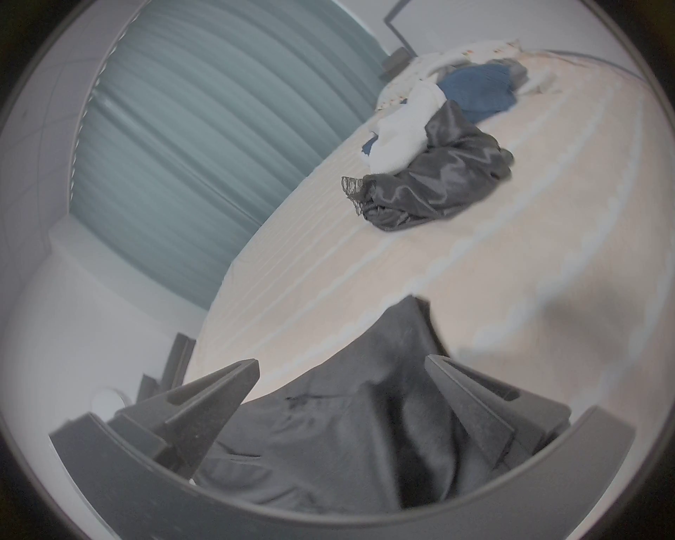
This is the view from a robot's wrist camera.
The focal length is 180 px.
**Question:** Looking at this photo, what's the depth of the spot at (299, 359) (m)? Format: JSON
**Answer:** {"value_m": 0.224}

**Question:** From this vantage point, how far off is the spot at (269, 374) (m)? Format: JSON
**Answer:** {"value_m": 0.252}

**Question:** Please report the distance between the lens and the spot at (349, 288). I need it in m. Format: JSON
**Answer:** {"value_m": 0.230}

